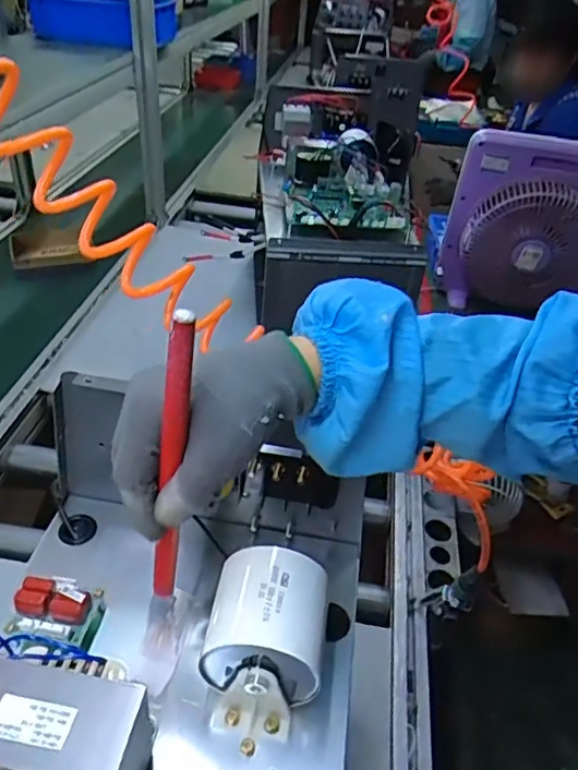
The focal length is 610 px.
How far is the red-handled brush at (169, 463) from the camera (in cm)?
35.2
